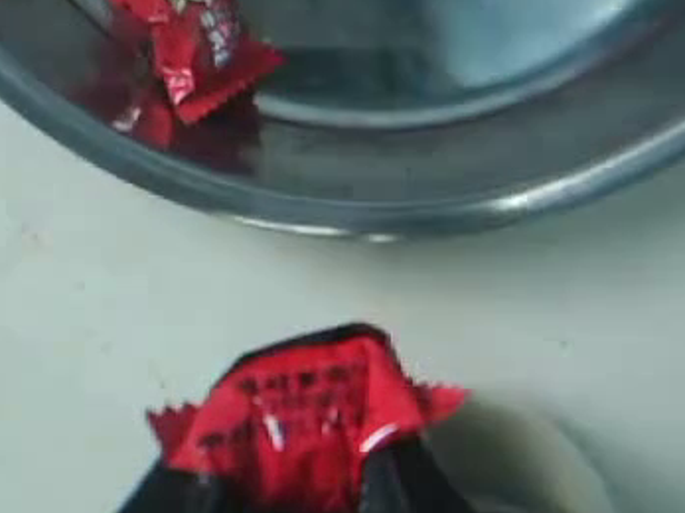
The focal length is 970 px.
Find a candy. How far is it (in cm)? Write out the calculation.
Position in the image: (303, 425)
Edges: (227, 492), (380, 330)
Apparent span = √((380 - 227)² + (492 - 330)²) = 223 px
Real span ≈ 2.3 cm
Depth = focal length × real span / apparent span = 970 × 2.3 / 223 = 10.0 cm
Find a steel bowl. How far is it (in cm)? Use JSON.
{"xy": [466, 194], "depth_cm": 19.8}
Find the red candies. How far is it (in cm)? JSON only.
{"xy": [192, 8], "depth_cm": 21.4}
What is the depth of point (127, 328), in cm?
23.7
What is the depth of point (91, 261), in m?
0.235
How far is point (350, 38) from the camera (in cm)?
22.9
